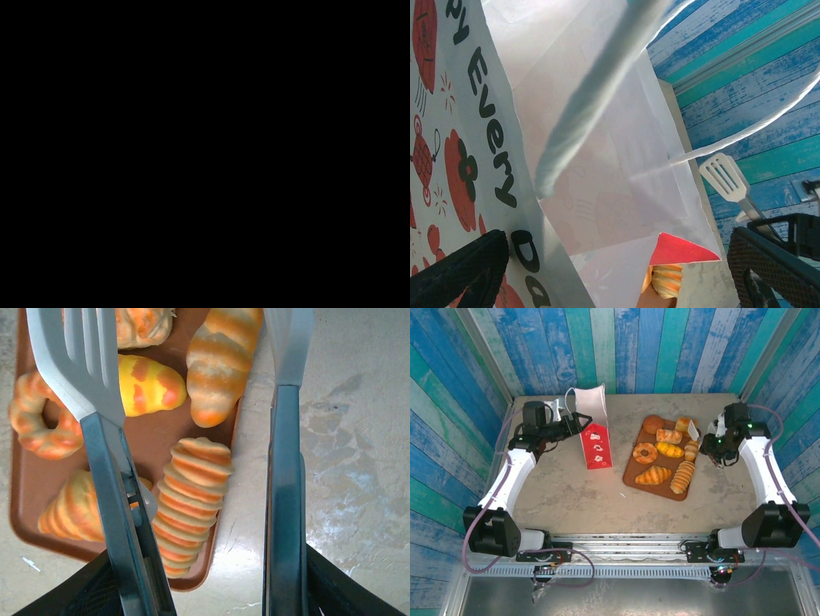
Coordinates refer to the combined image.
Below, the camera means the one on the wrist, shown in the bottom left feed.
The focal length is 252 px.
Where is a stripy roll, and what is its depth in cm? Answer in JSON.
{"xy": [221, 365], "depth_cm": 21.5}
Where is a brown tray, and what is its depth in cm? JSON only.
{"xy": [26, 481], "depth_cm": 32.0}
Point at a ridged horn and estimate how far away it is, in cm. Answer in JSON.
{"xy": [189, 500], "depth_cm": 23.0}
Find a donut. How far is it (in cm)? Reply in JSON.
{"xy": [35, 424], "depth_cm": 28.7}
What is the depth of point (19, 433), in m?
0.29
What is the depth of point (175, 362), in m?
0.26
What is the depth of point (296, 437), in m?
0.07
